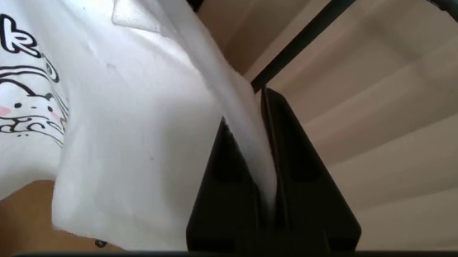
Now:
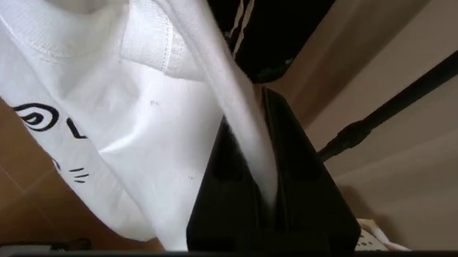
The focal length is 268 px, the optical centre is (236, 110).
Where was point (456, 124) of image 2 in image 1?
[309, 121]
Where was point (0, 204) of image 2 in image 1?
out of view
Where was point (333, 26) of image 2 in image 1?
[223, 31]
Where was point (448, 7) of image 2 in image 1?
[301, 27]
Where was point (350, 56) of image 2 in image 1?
[236, 59]
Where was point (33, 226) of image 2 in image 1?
out of view
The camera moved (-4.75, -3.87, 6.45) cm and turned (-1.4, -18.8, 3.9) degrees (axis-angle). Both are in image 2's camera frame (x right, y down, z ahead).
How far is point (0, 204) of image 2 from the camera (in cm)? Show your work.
Match in image 1: out of view, so can't triangulate
Estimated depth ≈ 88.2 cm
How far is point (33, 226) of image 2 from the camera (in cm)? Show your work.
Match in image 1: out of view, so can't triangulate
Estimated depth ≈ 88.9 cm
